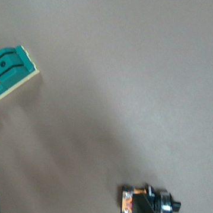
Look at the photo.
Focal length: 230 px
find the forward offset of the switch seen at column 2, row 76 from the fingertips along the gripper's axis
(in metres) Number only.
0.166
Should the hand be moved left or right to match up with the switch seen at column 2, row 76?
left
